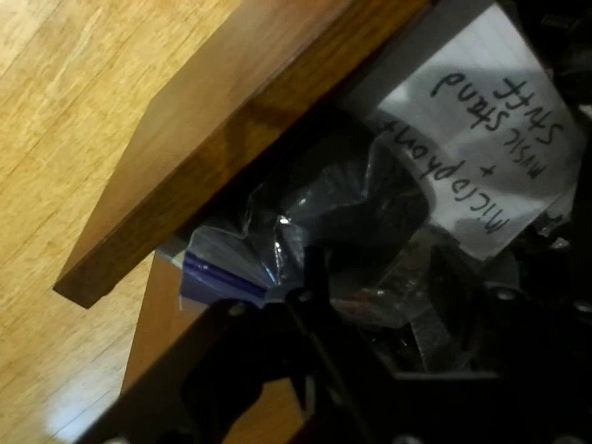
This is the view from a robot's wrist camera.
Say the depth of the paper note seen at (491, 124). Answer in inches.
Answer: About 7.8 inches from the camera.
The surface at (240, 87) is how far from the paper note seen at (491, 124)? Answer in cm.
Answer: Best guess: 11.4 centimetres.
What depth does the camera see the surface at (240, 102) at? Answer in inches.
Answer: It's roughly 5.5 inches from the lens.
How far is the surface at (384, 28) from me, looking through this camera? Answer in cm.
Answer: Looks like 12.8 centimetres.
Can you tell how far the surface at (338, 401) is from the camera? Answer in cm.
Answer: 8.4 centimetres or so.
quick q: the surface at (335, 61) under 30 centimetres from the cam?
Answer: Yes
